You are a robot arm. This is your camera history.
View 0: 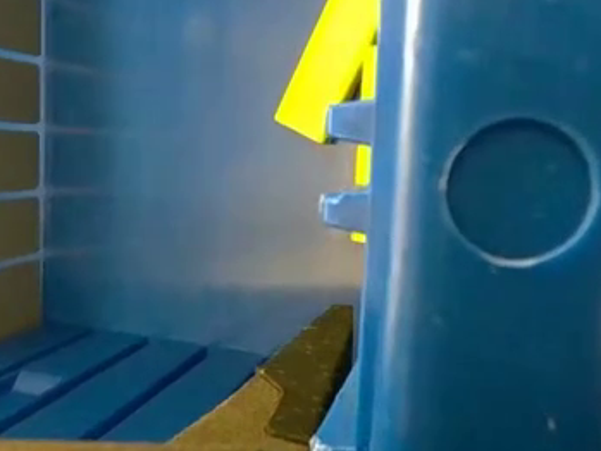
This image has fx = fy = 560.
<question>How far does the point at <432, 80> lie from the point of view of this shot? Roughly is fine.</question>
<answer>roughly 5 centimetres</answer>
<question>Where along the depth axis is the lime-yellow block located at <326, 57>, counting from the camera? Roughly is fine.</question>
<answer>roughly 25 centimetres</answer>
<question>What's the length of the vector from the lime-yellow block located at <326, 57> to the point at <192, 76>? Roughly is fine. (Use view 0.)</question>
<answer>roughly 8 centimetres</answer>
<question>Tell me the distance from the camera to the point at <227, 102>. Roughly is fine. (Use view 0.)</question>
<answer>roughly 28 centimetres</answer>
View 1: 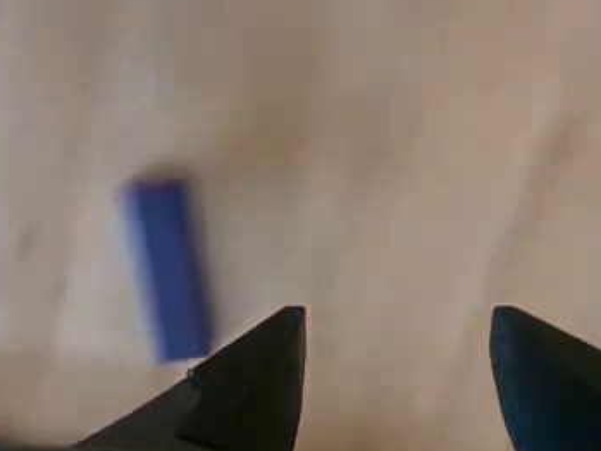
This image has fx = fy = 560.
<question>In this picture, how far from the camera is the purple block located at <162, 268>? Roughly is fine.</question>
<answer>roughly 22 centimetres</answer>
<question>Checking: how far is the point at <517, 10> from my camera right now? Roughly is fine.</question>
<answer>roughly 21 centimetres</answer>
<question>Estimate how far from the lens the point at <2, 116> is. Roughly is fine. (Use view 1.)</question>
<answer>roughly 21 centimetres</answer>
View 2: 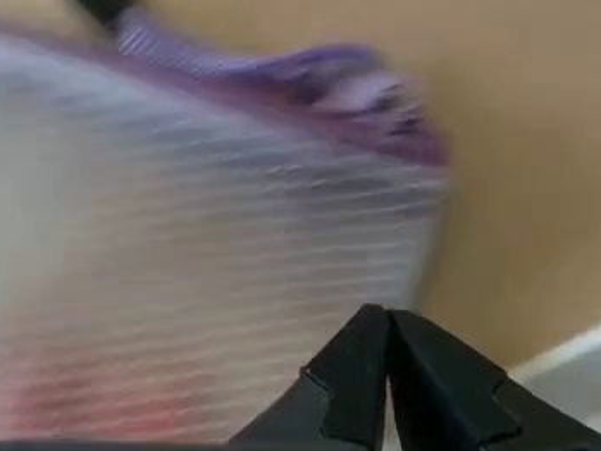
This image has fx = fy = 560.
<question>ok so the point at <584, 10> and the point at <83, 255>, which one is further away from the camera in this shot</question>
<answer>the point at <83, 255></answer>
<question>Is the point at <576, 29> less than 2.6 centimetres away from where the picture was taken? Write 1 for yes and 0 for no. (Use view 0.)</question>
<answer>0</answer>
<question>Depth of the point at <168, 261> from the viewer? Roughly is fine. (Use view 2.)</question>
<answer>roughly 13 centimetres</answer>
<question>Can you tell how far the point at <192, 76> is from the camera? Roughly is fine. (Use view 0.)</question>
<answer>roughly 29 centimetres</answer>
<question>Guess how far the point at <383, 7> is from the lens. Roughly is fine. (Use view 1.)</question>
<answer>roughly 20 centimetres</answer>
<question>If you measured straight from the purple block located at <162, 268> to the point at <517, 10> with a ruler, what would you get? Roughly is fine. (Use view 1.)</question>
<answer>roughly 17 centimetres</answer>
